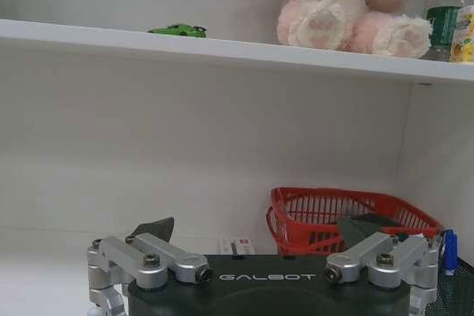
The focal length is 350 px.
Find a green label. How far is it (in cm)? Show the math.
Pixel: (441, 17)
Edge pixels: (443, 6), (443, 45)
Apparent size = 45 − 6 = 39 px
Physical size ≈ 5.5 cm
Depth = focal length × physical size ÷ apparent size = 350 × 5.5 ÷ 39 = 49.4 cm
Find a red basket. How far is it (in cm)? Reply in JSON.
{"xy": [299, 232], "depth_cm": 50.1}
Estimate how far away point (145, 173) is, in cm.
64.4
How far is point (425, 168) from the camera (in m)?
0.592
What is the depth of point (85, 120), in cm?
62.0
